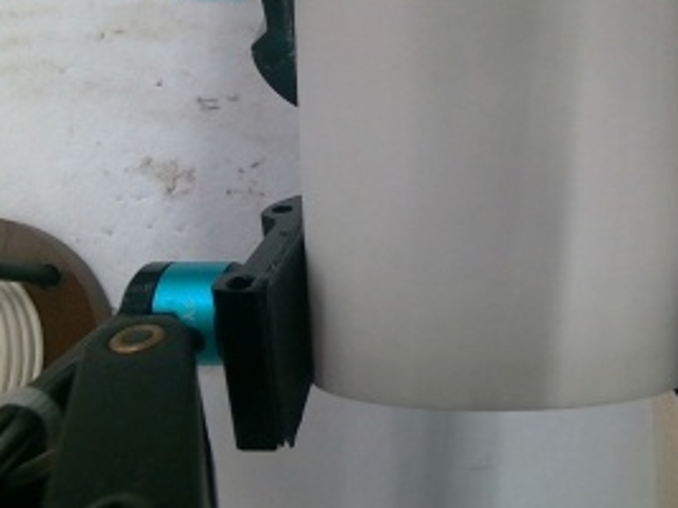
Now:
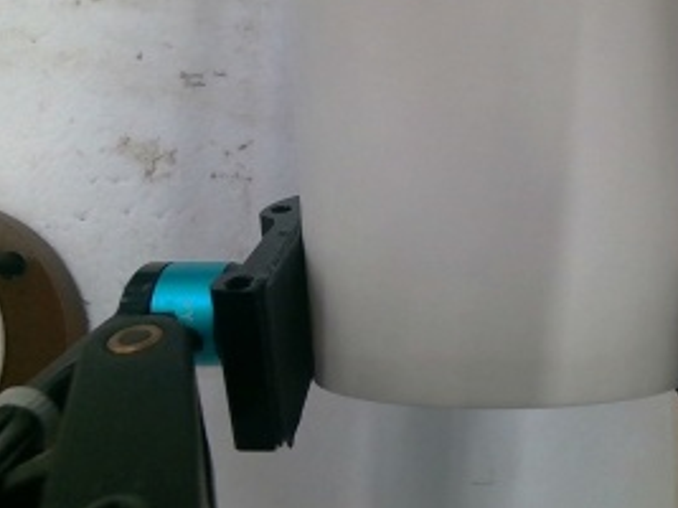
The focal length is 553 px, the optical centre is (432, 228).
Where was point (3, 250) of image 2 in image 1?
[40, 262]
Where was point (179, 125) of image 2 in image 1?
[196, 146]
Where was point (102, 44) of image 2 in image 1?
[125, 73]
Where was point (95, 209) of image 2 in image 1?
[121, 224]
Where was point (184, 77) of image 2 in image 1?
[200, 102]
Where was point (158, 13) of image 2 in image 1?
[176, 44]
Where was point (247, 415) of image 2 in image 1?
on the gripper
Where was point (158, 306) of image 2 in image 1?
on the gripper
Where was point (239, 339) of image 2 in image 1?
on the gripper
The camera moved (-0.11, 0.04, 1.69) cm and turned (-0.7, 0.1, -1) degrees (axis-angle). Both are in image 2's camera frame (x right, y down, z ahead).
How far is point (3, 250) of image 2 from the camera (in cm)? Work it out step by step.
In image 1: (40, 262)
Lens distortion: small
Corrected for the turn = (40, 262) rotated by (0.7, -0.1, 1) degrees = (38, 248)
Shift in x = 38 - 3 = 35 px
Pixels from centre = 38 - 432 = -394 px
Depth = (focal length · move right - pixels from centre · move ahead) / shift = (553 · (-0.11) - (-394) · 1.69) / 35 = (-60.83 - (-665.86)) / 35 = 605.03 / 35 = 17.3 cm
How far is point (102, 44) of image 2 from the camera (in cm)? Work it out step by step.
In image 1: (125, 73)
Lens distortion: small
Corrected for the turn = (125, 73) rotated by (0.7, -0.1, 1) degrees = (125, 60)
Shift in x = 125 - 102 = 23 px
Pixels from centre = 125 - 432 = -307 px
Depth = (focal length · move right - pixels from centre · move ahead) / shift = (553 · (-0.11) - (-307) · 1.69) / 23 = (-60.83 - (-518.83)) / 23 = 458 / 23 = 19.9 cm
